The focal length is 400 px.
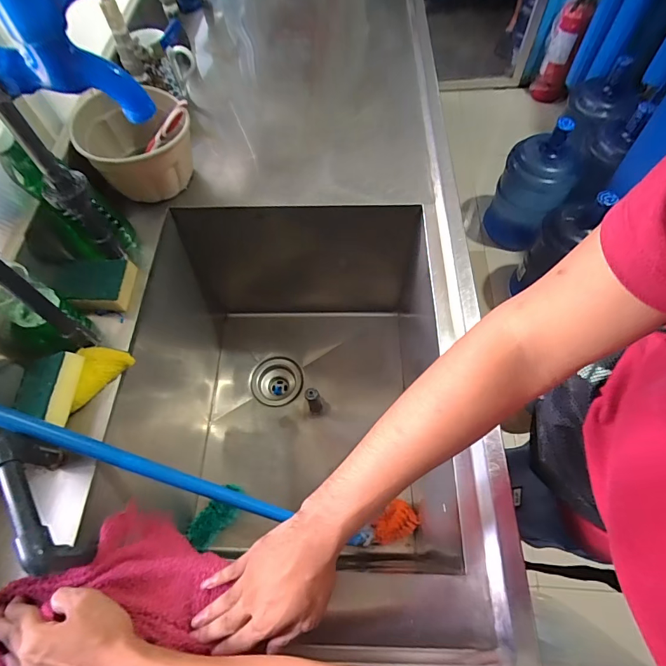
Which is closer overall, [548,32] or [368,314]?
[368,314]

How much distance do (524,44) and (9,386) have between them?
240.4cm

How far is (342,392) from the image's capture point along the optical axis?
87.4cm

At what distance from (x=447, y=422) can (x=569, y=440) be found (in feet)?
0.777

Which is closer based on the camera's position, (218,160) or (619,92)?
(218,160)

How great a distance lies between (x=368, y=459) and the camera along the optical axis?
0.324 metres

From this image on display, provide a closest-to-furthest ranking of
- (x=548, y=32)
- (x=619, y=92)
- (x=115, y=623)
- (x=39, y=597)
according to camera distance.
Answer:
(x=115, y=623)
(x=39, y=597)
(x=619, y=92)
(x=548, y=32)

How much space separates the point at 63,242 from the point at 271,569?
0.534m

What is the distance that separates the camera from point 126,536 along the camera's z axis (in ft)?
1.524

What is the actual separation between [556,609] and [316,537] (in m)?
0.842

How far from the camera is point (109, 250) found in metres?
0.574

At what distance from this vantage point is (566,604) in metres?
0.866

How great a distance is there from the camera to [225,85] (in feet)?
3.410

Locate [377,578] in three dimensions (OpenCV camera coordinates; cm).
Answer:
(5.8, 32.2, 51.9)

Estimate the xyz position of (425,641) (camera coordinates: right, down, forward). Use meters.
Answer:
(0.090, 0.300, 0.386)

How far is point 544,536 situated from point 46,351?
743mm

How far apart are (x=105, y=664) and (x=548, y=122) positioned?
2.453 m

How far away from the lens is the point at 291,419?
0.848m

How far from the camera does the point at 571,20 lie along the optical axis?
1.632 meters

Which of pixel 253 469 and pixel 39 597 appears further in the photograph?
pixel 253 469

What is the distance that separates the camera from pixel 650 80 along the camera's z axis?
131.8 centimetres

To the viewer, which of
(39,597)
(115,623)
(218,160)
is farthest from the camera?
(218,160)

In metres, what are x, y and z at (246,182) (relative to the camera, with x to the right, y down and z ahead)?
(-0.150, -0.260, 0.685)
